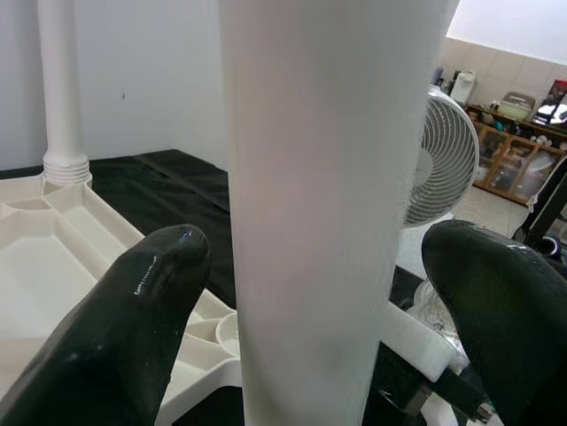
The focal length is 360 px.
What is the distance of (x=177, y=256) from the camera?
0.078m

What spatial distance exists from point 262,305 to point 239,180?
2.8cm

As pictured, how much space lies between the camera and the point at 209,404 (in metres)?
0.273

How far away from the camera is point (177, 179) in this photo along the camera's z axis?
1.924 feet

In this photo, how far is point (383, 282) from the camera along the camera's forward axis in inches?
3.30

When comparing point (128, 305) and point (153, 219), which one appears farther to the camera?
point (153, 219)

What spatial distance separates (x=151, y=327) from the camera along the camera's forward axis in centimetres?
6.4

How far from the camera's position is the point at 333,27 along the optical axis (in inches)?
2.23

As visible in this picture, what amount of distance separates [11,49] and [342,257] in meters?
0.530

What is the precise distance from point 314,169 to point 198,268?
38 mm

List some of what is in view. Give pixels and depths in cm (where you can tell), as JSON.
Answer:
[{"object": "cabinet", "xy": [514, 150]}, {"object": "white fan", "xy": [433, 160]}, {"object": "leg", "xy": [327, 221], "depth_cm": 7.0}]

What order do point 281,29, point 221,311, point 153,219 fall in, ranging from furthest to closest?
point 153,219 > point 221,311 > point 281,29

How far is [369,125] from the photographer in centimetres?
6.3

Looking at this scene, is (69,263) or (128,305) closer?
(128,305)

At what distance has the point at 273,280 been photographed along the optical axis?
0.252ft

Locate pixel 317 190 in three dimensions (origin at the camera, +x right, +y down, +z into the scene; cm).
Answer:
(0.5, -0.4, 6.7)

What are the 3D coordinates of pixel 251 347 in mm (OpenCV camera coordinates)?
(-10, 33, 87)

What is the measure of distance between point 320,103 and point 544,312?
0.053 meters
